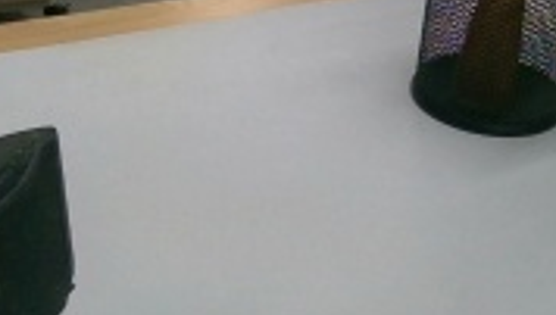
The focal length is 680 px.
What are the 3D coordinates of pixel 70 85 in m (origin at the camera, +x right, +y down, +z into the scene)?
(-0.110, -0.039, 0.365)

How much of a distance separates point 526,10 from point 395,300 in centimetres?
14.8

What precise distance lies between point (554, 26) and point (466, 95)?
5.3 cm

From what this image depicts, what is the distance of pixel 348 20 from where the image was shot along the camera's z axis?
450mm

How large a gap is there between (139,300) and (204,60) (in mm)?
188

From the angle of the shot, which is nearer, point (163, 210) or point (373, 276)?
point (373, 276)

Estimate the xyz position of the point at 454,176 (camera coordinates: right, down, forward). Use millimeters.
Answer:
(79, 8, 301)

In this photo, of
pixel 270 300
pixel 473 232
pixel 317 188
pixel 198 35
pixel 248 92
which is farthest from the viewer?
pixel 198 35

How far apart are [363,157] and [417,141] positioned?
1.23 inches

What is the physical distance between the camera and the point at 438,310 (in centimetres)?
23.6

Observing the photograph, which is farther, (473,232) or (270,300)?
(473,232)

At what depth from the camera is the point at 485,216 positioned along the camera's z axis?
0.278m

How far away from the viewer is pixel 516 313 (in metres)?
0.234

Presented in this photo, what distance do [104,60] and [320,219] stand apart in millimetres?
183

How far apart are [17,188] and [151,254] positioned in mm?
181

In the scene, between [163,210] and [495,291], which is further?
[163,210]

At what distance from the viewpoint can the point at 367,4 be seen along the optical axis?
0.472m

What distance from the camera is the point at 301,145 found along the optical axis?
321 millimetres

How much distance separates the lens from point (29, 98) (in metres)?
0.354

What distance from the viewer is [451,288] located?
0.244m

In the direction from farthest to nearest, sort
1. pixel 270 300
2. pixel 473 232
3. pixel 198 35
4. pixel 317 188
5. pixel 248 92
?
pixel 198 35
pixel 248 92
pixel 317 188
pixel 473 232
pixel 270 300

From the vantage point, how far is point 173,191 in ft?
0.954

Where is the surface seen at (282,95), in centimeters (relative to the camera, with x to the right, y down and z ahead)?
(0.3, -3.4, 36.1)
